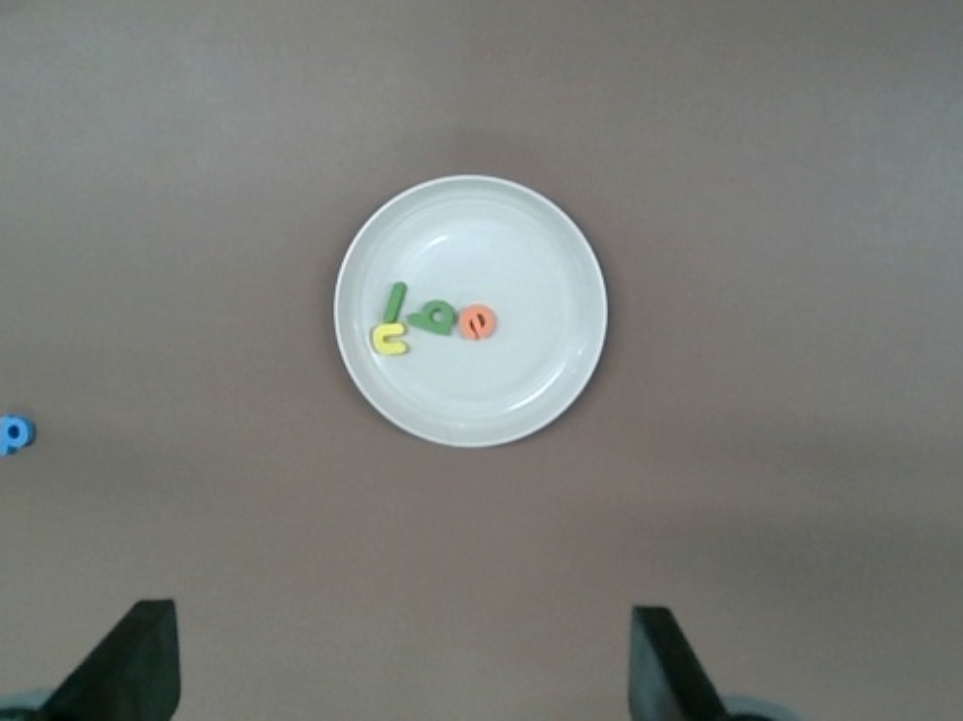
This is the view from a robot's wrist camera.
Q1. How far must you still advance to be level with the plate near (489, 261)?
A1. 420 mm

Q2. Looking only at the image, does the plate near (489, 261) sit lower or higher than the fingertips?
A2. Higher

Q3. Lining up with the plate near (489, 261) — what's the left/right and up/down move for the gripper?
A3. Right by 35 mm, up by 72 mm

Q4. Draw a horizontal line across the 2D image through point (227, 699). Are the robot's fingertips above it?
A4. Yes

